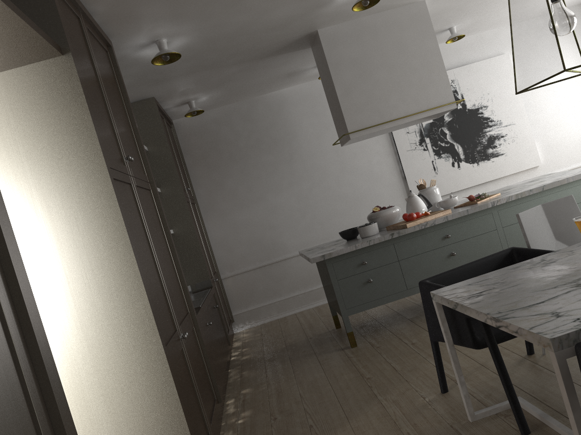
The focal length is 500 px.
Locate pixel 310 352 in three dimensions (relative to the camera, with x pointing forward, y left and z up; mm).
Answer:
(3852, -154, -1036)

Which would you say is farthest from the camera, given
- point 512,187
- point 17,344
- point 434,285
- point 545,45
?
point 512,187

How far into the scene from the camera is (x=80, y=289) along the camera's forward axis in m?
1.96

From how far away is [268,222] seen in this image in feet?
17.9

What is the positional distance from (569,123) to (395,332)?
371 centimetres

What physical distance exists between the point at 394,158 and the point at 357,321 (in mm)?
2071

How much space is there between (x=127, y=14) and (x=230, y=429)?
7.81 feet

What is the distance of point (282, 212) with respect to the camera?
548cm

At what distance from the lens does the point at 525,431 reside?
1933 mm

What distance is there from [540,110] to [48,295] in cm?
556

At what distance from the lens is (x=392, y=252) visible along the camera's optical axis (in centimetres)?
367

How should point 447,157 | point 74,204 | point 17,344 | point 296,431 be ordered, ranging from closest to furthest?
point 17,344 < point 74,204 < point 296,431 < point 447,157

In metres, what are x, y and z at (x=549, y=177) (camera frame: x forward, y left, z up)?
(4.18, -2.15, 0.34)

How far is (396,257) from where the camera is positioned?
3.68 m

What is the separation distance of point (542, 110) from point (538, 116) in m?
0.08

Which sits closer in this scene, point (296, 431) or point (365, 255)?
point (296, 431)

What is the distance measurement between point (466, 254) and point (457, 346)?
2.91 feet

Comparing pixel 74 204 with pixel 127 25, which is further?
pixel 127 25

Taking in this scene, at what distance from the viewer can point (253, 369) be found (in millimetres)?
3877

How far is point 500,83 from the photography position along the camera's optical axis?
18.5ft

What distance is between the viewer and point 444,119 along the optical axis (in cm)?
559

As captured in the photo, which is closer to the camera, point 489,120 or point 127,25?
point 127,25

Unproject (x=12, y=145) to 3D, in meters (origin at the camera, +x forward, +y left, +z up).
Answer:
(1.95, 1.07, 0.28)
